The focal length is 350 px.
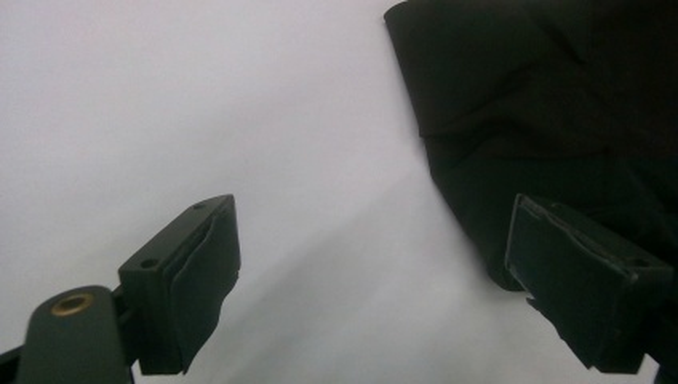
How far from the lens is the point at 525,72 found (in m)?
0.207

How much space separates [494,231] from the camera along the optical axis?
0.470ft

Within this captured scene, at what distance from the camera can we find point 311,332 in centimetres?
12.5

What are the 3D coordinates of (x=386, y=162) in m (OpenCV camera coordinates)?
(0.022, -0.014, 0.167)

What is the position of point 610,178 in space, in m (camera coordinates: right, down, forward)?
(0.144, -0.007, 0.183)

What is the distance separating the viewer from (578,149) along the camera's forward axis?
189 millimetres

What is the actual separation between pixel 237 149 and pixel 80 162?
0.215 ft

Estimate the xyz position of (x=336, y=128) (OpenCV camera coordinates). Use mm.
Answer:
(-1, -32, 174)

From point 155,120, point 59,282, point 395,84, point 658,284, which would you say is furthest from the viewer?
point 395,84

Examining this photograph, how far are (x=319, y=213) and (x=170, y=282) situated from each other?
0.089m

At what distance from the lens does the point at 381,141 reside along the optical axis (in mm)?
173

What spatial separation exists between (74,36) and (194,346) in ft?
0.646

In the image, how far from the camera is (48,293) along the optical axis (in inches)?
4.78

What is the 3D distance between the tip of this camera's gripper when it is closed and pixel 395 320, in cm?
4.6

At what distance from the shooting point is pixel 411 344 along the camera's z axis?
0.417ft

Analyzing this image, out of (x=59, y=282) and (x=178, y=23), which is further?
(x=178, y=23)

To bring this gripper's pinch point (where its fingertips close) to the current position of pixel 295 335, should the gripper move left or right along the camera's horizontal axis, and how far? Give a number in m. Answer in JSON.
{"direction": "left", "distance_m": 0.025}

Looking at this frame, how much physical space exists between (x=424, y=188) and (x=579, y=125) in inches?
4.38

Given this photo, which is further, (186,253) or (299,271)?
(299,271)

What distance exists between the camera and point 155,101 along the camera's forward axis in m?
0.169

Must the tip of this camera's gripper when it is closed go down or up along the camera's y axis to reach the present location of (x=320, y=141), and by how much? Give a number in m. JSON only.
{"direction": "up", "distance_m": 0.032}

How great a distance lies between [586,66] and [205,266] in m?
0.257

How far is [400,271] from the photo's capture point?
0.462ft

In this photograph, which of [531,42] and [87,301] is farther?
[531,42]

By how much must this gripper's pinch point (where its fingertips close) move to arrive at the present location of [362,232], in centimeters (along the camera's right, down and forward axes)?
(0.0, 1.0, 3.4)

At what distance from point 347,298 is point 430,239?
0.045 meters

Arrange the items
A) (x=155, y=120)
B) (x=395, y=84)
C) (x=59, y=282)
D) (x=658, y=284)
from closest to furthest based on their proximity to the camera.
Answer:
(x=658, y=284) < (x=59, y=282) < (x=155, y=120) < (x=395, y=84)
